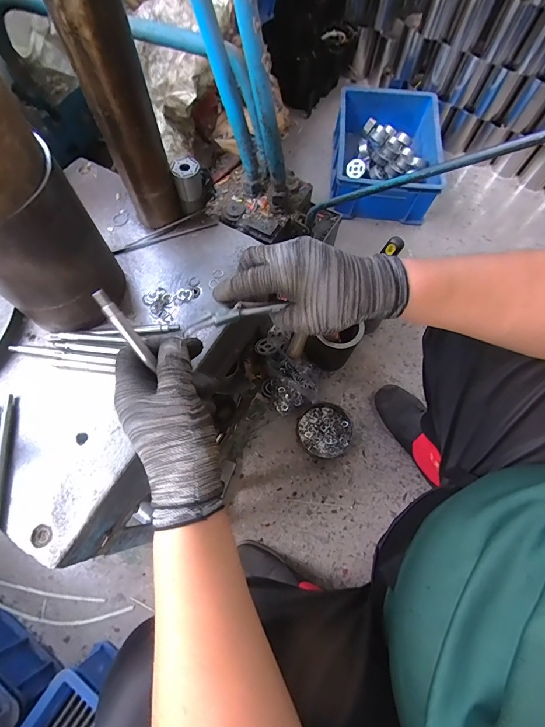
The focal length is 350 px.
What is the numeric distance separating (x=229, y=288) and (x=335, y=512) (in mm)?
630

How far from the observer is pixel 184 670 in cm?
23.4

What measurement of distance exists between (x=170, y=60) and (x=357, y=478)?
900mm

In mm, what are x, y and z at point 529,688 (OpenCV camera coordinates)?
(153, 193, 220)

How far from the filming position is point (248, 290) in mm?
325

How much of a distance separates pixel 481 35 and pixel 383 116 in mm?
298

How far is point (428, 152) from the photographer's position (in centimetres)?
103.4

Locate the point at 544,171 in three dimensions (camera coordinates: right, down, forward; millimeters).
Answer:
(807, -572, 1070)

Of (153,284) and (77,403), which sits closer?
(77,403)

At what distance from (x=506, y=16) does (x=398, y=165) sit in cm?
44.2

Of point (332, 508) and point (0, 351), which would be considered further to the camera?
point (332, 508)

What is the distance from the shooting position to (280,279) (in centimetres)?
31.3

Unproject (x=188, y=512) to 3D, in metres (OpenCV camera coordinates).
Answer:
(-0.063, 0.110, 0.259)

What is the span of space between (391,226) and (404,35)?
1.934 ft

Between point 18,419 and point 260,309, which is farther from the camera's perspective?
point 18,419

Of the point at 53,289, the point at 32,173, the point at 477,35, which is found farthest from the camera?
the point at 477,35

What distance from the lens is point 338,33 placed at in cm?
122.2

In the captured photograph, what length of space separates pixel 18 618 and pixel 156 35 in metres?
1.046

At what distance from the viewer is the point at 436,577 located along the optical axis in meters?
0.318

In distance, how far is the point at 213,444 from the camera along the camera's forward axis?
0.933 ft

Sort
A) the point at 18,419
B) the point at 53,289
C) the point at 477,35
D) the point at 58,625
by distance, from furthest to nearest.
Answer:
the point at 477,35 > the point at 58,625 > the point at 18,419 > the point at 53,289

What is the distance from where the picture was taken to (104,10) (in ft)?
0.945

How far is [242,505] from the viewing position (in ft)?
2.580
